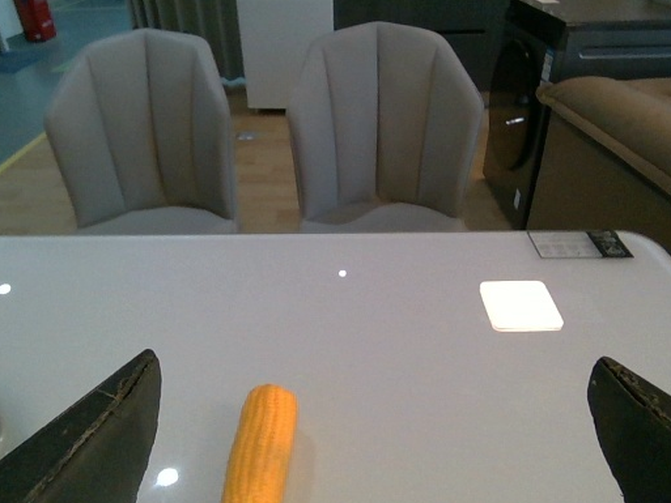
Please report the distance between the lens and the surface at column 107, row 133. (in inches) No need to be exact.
It's about 50 in away.
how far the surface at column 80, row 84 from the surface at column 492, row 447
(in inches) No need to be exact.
Roughly 46 in in a straight line.
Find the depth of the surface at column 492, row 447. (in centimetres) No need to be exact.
That's 49 cm.
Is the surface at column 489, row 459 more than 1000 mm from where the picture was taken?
No
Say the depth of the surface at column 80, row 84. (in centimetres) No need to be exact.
It's 120 cm away.
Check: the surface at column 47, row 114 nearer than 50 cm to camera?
No
